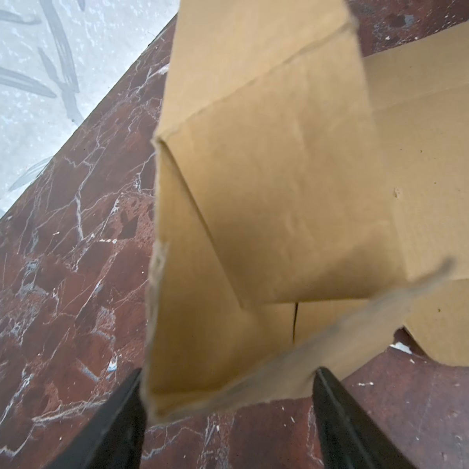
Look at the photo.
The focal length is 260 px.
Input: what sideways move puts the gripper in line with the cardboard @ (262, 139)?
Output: Right by 0.8 cm
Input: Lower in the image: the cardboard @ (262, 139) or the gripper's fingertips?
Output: The gripper's fingertips
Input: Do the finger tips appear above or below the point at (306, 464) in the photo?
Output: Above
